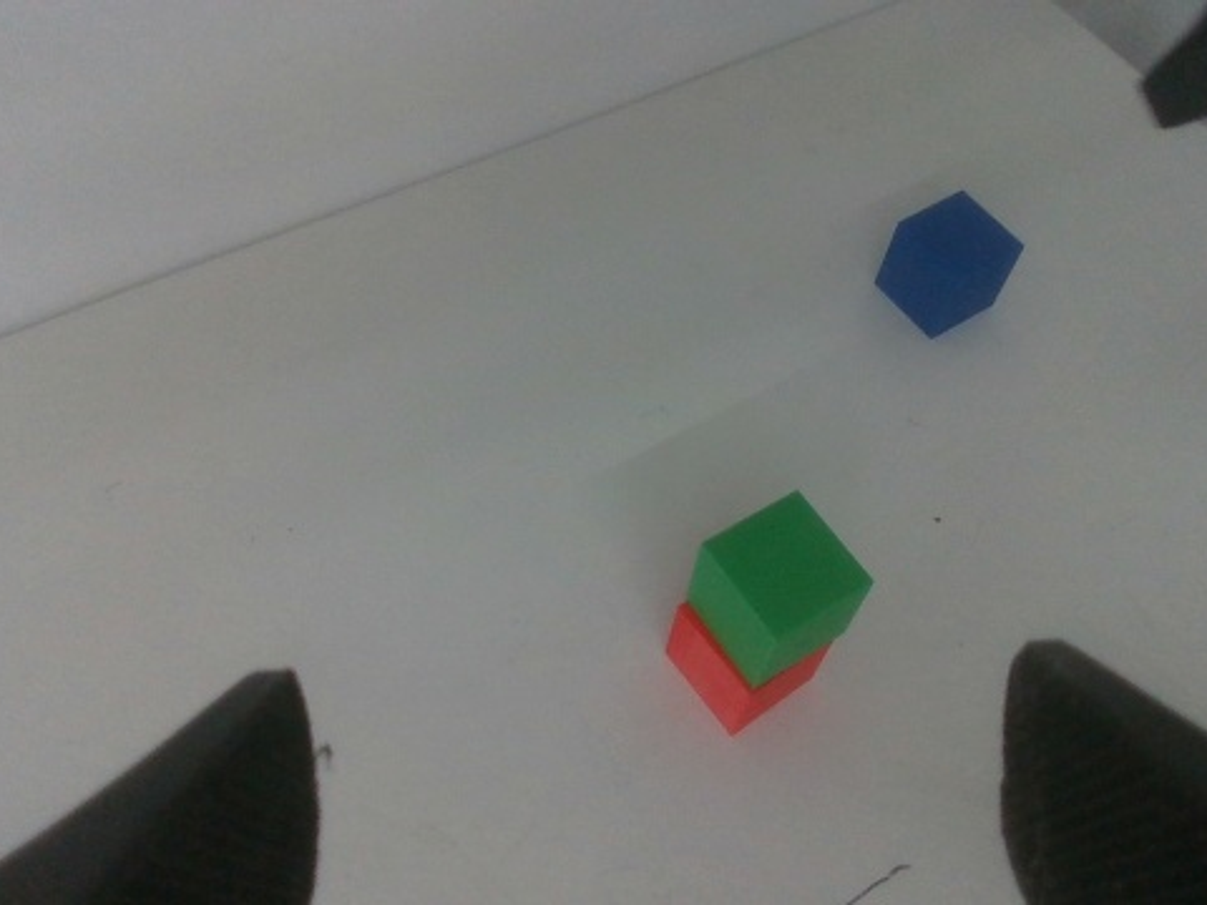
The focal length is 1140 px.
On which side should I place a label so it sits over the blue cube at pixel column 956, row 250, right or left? Right.
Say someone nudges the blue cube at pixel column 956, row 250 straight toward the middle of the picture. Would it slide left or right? Left.
